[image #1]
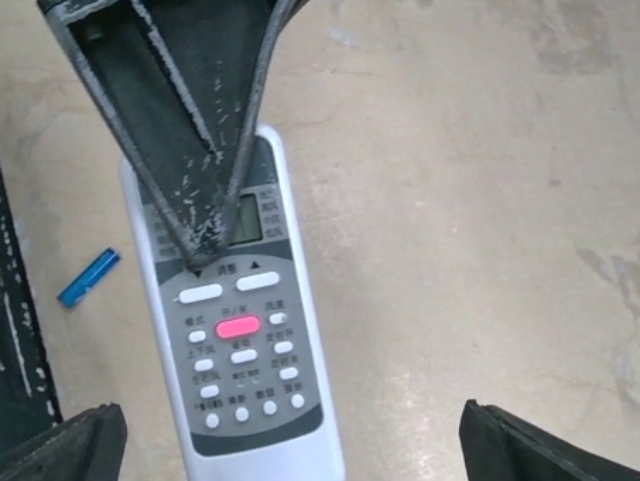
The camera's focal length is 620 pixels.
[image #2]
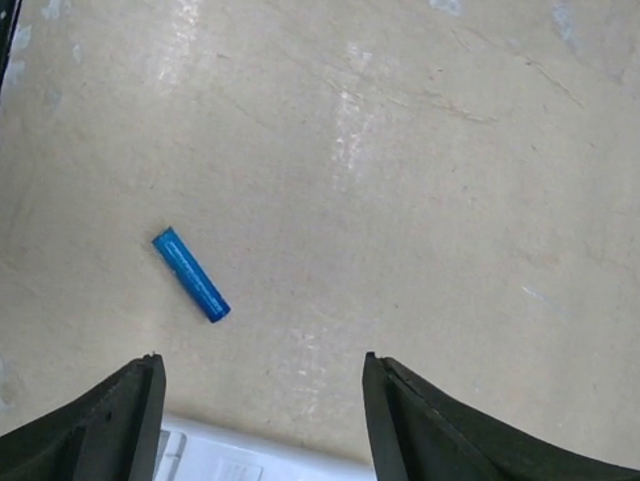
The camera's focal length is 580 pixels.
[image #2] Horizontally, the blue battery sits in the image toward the left.
